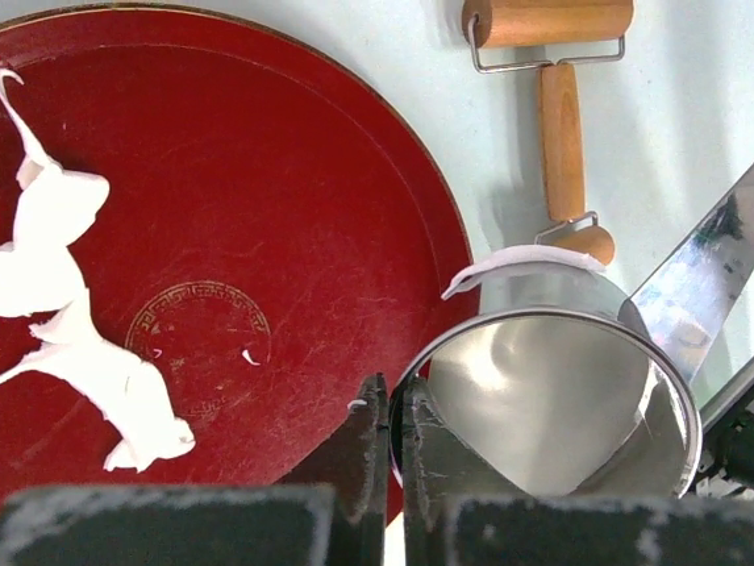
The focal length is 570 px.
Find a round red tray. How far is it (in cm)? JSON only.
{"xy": [275, 244], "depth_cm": 29.0}
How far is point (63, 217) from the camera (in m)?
0.23
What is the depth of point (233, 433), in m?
0.30
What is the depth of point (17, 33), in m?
0.21
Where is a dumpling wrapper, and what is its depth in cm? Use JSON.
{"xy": [104, 371], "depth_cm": 25.6}
